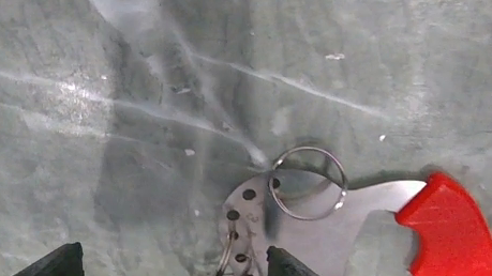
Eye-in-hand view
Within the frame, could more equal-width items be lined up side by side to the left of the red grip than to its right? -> Yes.
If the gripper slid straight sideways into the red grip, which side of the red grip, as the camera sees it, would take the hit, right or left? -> Left.
